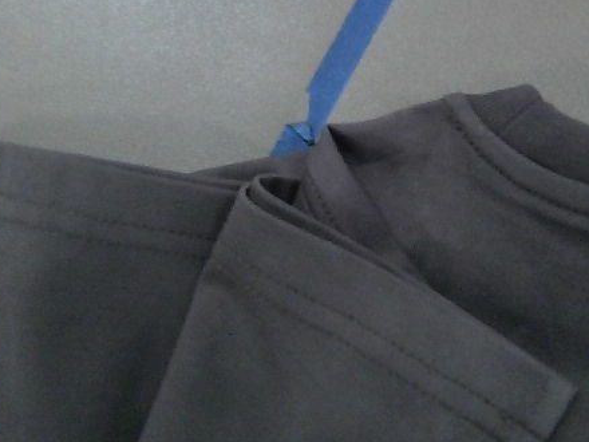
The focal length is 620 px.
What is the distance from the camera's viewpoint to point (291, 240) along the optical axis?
162mm

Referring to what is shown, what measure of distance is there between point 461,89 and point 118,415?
0.439ft

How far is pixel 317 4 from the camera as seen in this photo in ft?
0.609

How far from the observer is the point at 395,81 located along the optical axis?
0.181m

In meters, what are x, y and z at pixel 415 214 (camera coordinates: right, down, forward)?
(0.034, -0.002, 0.172)

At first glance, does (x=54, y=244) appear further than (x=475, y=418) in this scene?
Yes

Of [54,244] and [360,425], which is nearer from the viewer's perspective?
[360,425]

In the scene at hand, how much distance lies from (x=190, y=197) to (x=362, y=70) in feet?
0.206

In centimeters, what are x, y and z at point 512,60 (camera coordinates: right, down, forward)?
(6.5, -4.8, 17.7)

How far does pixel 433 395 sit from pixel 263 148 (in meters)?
0.084

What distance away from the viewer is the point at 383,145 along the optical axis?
173mm

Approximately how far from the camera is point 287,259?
163 mm

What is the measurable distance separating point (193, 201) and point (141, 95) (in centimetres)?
4.2

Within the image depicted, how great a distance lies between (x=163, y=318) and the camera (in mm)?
176

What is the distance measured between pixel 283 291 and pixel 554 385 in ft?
0.246

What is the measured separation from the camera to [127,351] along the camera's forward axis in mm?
178

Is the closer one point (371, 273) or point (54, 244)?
point (371, 273)

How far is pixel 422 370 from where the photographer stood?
0.159 metres

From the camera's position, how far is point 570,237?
16.6 centimetres

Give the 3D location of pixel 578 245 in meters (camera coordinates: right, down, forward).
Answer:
(0.079, 0.007, 0.166)

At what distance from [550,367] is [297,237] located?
0.076 metres
